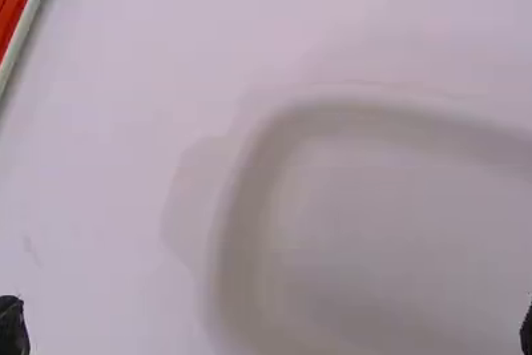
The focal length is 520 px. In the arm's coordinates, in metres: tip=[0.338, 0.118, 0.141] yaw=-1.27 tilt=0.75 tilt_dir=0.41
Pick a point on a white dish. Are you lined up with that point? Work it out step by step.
White dish: at (420, 243)
Spot straight below the gripper: (315, 298)
Error right in the picture ~ 0.054 m
Error up in the picture ~ 0.026 m
Picture right, in the arm's axes = (cos(yaw), sin(yaw)) = (cos(-1.27), sin(-1.27)) = (0.296, -0.955)
Picture up, in the arm's axes = (-sin(yaw), cos(yaw)) = (0.955, 0.296)
Move = error right * picture right + error up * picture up = 0.054 * (0.296, -0.955) + 0.026 * (0.955, 0.296) = (0.041, -0.044) m
Target = tip + move = (0.338, 0.118) + (0.041, -0.044) = (0.379, 0.074) m
Distance to move = sqrt(0.041**2 + (-0.044)**2) = 0.060 m
Lined up (within 0.02 m)? 0.060 >= 0.02, so no
